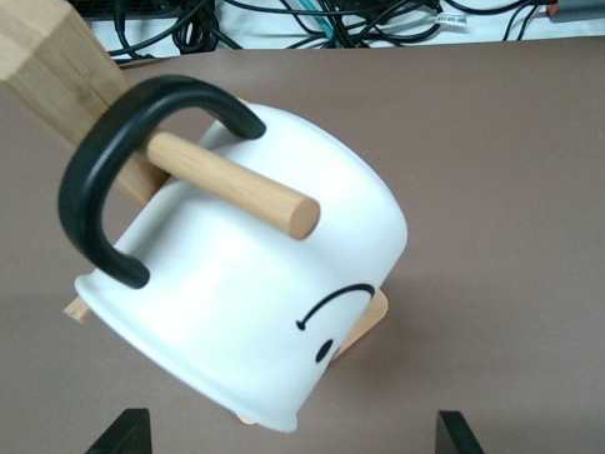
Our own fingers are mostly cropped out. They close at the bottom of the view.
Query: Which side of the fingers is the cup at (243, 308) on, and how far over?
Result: 14 millimeters left
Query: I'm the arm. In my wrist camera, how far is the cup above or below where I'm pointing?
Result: 47 millimeters up
